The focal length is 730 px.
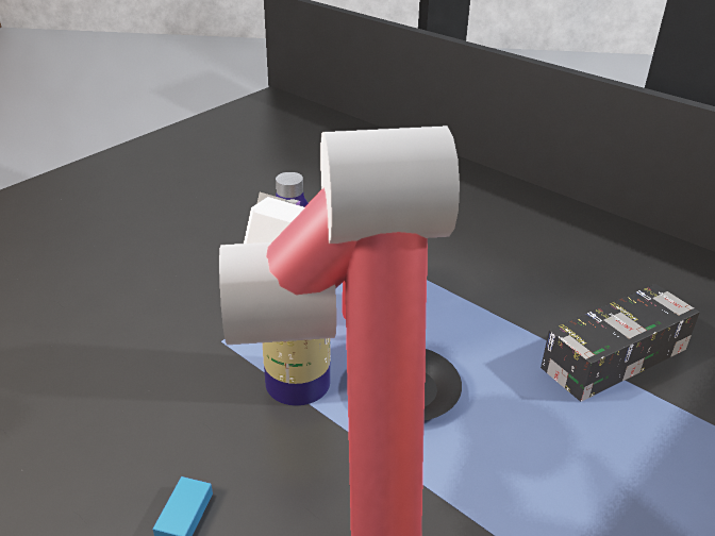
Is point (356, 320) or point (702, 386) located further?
point (702, 386)

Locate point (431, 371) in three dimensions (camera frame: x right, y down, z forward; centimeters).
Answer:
(10.0, 14.1, 99.3)

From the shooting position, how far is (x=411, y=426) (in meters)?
0.47

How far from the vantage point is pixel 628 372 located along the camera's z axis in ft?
3.25

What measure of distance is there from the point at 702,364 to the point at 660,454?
0.645 feet

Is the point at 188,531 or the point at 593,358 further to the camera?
the point at 593,358

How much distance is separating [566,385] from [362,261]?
2.076 feet

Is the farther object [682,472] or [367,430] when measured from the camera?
[682,472]

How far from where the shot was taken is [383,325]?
0.44 meters

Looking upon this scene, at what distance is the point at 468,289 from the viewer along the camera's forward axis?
45.54 inches

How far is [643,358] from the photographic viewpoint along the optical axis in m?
0.99

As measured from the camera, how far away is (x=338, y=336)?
1058 millimetres

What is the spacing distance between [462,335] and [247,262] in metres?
0.66

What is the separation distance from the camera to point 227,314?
0.45m

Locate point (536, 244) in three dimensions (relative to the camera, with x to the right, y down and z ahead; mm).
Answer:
(307, -41, 1266)

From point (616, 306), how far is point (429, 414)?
0.31m

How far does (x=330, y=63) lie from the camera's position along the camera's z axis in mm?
1665
